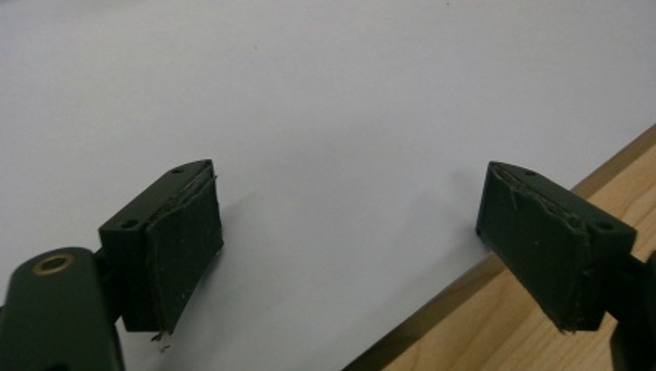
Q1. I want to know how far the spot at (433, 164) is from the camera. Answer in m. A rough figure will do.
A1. 0.12 m.

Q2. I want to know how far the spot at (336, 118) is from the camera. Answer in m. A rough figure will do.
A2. 0.13 m.

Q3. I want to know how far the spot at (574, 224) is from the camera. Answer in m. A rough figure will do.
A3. 0.06 m.

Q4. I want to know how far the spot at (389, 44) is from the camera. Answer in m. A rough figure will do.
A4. 0.16 m.

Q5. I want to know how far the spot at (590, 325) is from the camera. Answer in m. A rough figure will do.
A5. 0.06 m.

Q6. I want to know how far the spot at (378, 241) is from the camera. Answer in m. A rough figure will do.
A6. 0.10 m.

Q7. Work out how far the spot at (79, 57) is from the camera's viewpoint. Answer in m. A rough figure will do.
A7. 0.15 m.

